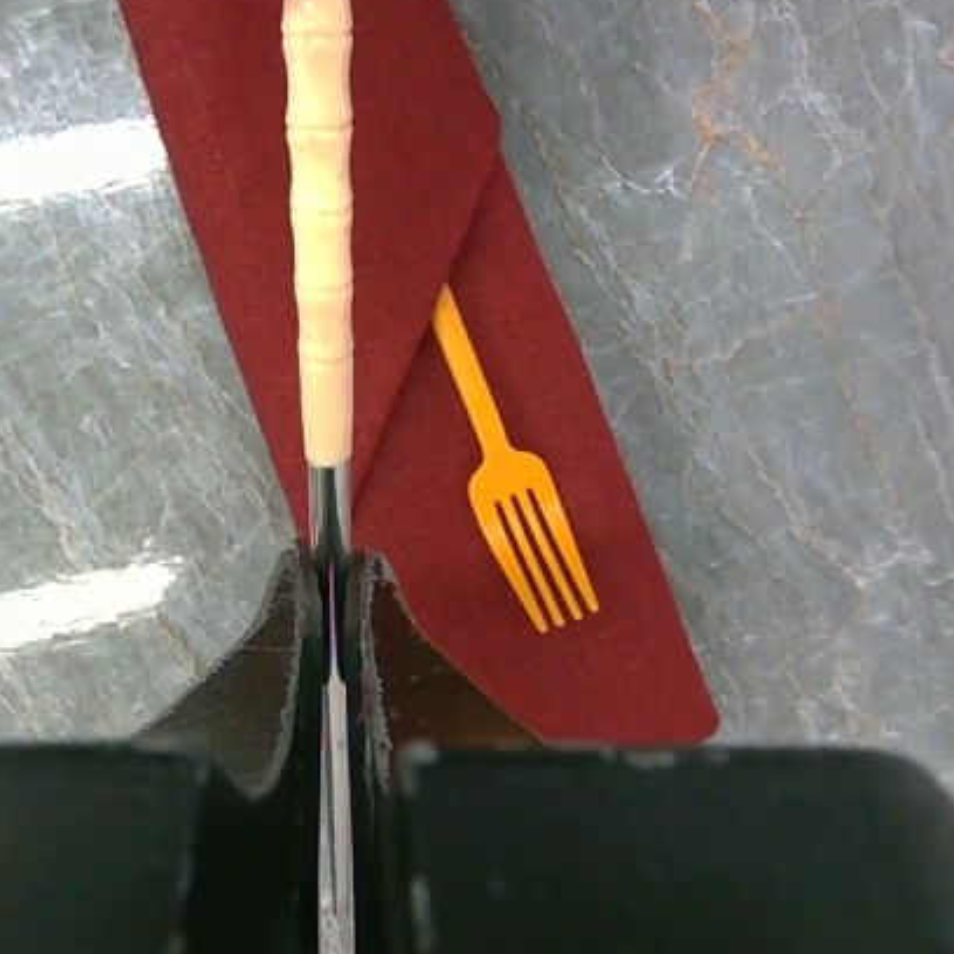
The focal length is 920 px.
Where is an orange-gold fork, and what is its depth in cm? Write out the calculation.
Location: (513, 492)
Opposite edges: (437, 304), (564, 623)
Size in pixels = sqrt((564 - 437)^2 + (623 - 304)^2) = 343 px
True size: about 9.3 cm
Distance from the camera = focal length * true size / size in pixels = 920 * 9.3 / 343 = 24.9 cm
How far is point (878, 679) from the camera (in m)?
0.299
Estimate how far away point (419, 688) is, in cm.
9.2
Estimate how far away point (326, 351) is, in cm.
11.4
